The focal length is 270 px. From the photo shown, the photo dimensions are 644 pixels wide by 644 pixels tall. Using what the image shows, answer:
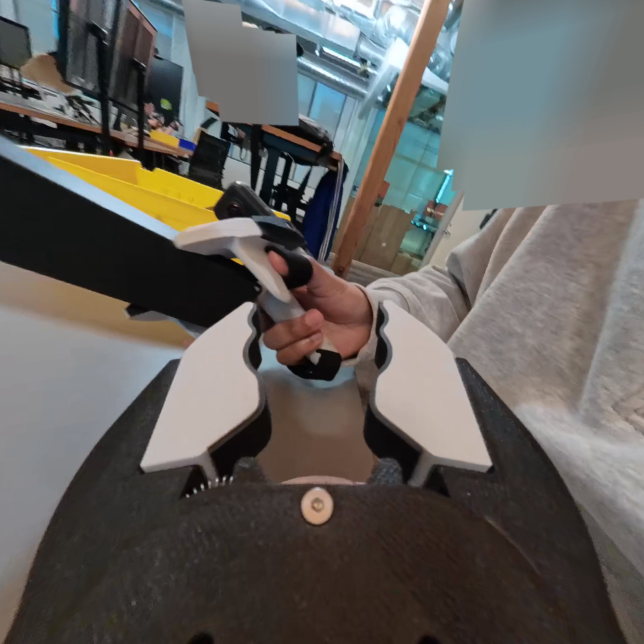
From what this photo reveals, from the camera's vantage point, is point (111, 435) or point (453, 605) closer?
point (453, 605)

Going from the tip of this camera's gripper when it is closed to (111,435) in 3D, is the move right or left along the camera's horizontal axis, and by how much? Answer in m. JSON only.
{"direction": "left", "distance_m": 0.050}

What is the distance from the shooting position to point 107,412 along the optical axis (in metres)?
0.176

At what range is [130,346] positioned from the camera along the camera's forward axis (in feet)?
0.765

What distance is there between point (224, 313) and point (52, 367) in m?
0.133

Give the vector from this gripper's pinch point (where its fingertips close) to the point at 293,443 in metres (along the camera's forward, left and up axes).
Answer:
(0.057, 0.020, -0.100)

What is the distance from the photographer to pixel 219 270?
0.523ft

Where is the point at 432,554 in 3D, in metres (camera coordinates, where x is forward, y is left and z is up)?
(0.044, -0.018, -0.038)

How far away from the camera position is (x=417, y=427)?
68 mm

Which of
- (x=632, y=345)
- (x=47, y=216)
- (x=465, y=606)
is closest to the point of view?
(x=465, y=606)

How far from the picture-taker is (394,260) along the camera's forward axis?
4.696 m

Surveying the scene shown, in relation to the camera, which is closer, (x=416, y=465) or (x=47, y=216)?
(x=416, y=465)

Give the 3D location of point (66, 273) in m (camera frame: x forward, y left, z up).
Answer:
(0.130, 0.123, 0.023)

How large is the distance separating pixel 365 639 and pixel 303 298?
208 mm

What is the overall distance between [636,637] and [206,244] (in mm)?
238

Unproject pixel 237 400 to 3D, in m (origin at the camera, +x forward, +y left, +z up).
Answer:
(0.076, 0.024, -0.022)

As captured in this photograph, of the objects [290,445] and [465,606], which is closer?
[465,606]

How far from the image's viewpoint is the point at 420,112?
4.645m

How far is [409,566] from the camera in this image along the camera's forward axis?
0.141 ft

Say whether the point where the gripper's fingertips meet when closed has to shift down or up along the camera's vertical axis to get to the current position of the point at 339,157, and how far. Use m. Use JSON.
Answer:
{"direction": "up", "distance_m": 0.937}

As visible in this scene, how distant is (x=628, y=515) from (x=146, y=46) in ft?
5.635

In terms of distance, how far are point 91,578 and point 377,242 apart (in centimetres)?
481.3

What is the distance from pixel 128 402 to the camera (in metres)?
0.188

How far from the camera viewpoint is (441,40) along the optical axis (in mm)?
2948

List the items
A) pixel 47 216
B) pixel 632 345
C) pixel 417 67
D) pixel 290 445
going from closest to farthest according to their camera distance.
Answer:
pixel 47 216 < pixel 632 345 < pixel 290 445 < pixel 417 67

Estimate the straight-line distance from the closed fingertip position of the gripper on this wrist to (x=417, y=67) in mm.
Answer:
3072

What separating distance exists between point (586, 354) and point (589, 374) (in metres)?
0.013
